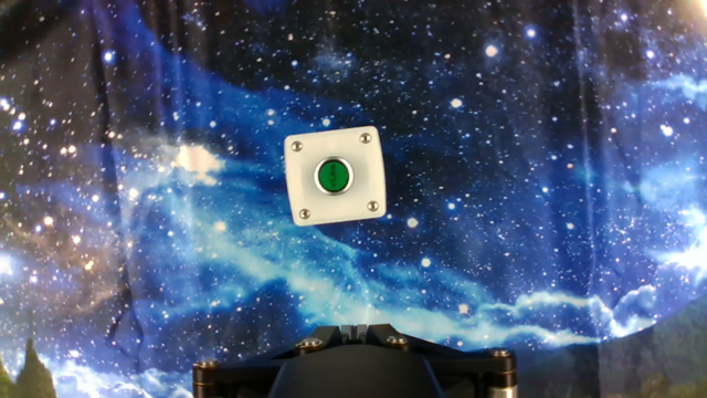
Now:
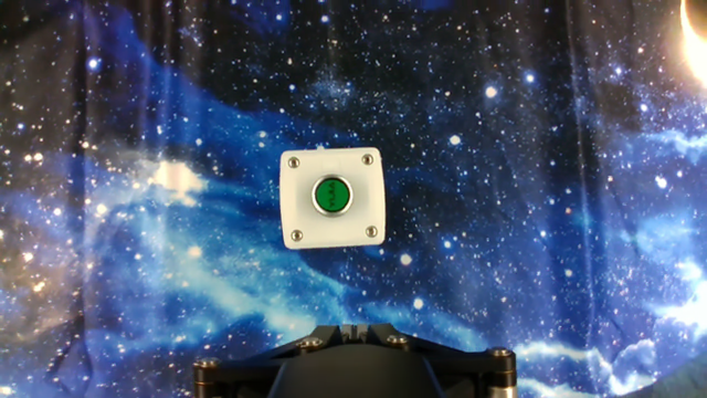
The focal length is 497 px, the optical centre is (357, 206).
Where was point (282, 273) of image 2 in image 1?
[299, 241]
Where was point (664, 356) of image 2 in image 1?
[665, 300]
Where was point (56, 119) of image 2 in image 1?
[83, 113]
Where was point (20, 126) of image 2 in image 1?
[52, 122]
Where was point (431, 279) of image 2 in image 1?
[437, 239]
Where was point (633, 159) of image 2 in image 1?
[638, 109]
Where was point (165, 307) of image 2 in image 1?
[199, 277]
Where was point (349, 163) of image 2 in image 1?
[348, 143]
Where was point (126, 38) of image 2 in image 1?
[135, 28]
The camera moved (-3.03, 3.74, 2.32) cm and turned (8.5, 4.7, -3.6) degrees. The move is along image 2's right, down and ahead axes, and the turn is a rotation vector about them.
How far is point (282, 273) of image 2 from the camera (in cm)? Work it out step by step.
Same point in image 1: (299, 241)
Lens distortion: small
Corrected for the turn = (299, 241) rotated by (-8.5, -4.7, 3.6) degrees = (251, 312)
Shift in y = 312 - 273 = 39 px
Pixels from centre = 312 - 206 = 106 px
Depth = (focal length · move down - pixels from centre · move ahead) / shift = (497 · 3.74 - 106 · 2.32) / 39 = (1858.78 - 245.92) / 39 = 1612.86 / 39 = 41.4 cm
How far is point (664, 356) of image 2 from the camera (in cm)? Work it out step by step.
Same point in image 1: (665, 300)
Lens distortion: small
Corrected for the turn = (665, 300) rotated by (-8.5, -4.7, 3.6) degrees = (614, 391)
Shift in x = 614 - 664 = -50 px
Pixels from centre = 614 - 357 = 257 px
Depth = (focal length · move right - pixels from centre · move ahead) / shift = (497 · (-3.03) - 257 · 2.32) / (-50) = (-1505.91 - 596.24) / (-50) = -2102.15 / (-50) = 42.0 cm
